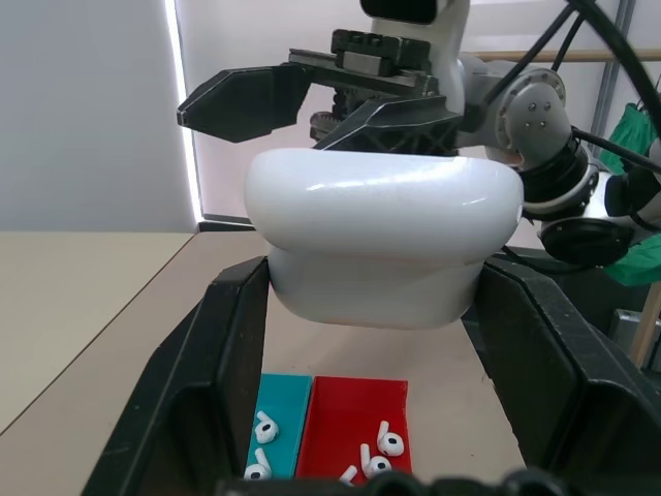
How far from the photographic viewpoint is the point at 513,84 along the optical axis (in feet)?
0.788

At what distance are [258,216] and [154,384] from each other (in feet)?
0.117

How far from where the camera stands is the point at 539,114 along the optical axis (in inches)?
9.93

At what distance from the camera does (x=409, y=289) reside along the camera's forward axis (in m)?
0.093

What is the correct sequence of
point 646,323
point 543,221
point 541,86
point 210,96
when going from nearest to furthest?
point 210,96, point 541,86, point 543,221, point 646,323

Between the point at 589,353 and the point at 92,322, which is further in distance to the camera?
the point at 92,322

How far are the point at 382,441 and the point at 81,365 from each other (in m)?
0.289

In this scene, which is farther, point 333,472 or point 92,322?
point 92,322

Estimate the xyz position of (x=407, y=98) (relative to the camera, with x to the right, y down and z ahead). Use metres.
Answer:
(0.030, -0.058, 0.155)

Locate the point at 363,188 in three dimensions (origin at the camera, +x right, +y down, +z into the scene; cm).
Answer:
(0.6, -1.2, 7.7)

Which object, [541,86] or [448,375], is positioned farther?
[448,375]

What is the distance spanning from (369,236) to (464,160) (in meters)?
0.024

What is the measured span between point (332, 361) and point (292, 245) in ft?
1.035

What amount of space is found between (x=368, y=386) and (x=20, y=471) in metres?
0.246

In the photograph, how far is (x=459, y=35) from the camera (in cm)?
17.1

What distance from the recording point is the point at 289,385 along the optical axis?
0.319 metres

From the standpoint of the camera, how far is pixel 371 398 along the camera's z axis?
31.3 cm

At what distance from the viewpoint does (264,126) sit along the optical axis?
17.3 centimetres

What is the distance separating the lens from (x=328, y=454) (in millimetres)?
280

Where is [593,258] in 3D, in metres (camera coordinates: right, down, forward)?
(0.220, 0.007, 0.335)

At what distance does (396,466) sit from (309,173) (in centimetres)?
25.1

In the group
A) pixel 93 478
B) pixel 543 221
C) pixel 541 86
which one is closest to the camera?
pixel 93 478

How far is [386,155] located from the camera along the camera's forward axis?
3.22 inches
